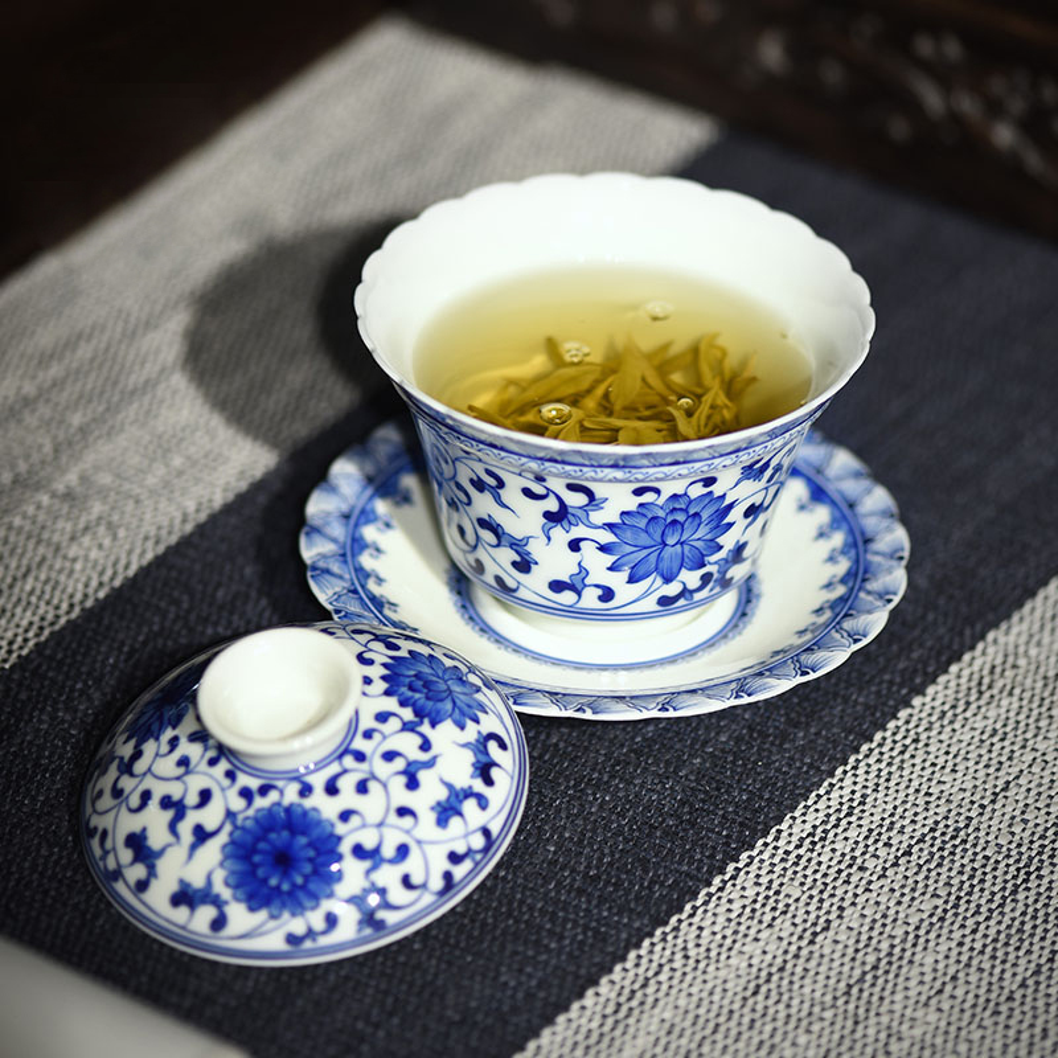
Find the true width of the blue and white porcelain teacup at pixel (609, 491).
9.1 cm
Which object is physically larger, the scalloped cup rim at pixel (619, 448) or the saucer at pixel (612, 667)?
the saucer
how far away is the scalloped cup rim at pixel (619, 448) from the blue and white porcelain teacup at pixel (609, 491)
1.5 cm
